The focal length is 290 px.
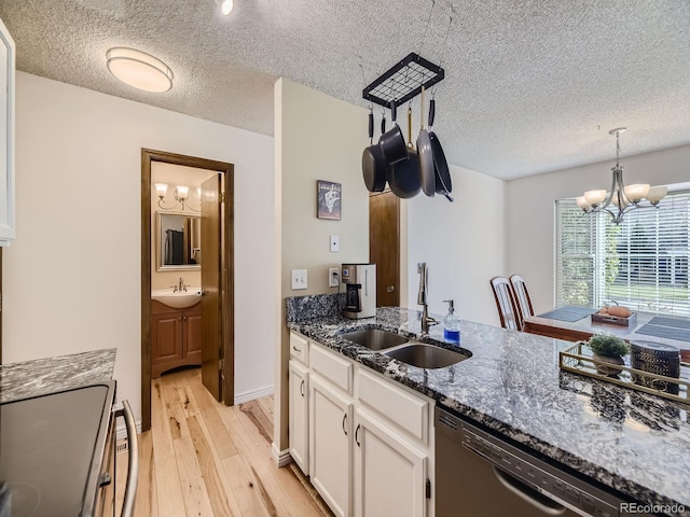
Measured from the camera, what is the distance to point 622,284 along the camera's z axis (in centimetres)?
362

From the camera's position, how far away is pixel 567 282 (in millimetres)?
3967

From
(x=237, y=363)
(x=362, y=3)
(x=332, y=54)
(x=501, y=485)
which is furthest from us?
(x=237, y=363)

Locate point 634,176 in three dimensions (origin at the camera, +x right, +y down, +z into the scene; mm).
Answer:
(3280, -934, 3328)

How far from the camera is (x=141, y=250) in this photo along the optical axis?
2.14m

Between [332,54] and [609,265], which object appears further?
[609,265]

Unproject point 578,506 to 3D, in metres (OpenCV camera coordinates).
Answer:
(0.50, 0.53, 0.62)

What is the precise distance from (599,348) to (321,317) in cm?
139

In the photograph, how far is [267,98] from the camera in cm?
208

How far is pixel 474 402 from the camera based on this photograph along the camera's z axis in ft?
2.77

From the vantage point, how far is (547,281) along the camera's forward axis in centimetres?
404

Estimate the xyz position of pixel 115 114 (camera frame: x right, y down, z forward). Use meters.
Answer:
(-1.60, -1.00, 2.05)

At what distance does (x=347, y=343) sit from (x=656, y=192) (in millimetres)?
2859

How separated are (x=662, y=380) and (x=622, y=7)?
5.11 feet

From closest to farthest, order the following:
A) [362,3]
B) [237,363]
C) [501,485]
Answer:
[501,485], [362,3], [237,363]

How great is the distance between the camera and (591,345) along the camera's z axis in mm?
1104

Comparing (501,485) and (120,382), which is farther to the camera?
(120,382)

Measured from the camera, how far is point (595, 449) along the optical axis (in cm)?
65

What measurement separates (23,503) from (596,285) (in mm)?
5050

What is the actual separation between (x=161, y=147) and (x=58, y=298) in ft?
4.03

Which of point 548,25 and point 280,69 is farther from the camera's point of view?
point 280,69

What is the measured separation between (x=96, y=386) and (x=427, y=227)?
3.11 m

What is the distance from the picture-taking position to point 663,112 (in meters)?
2.28
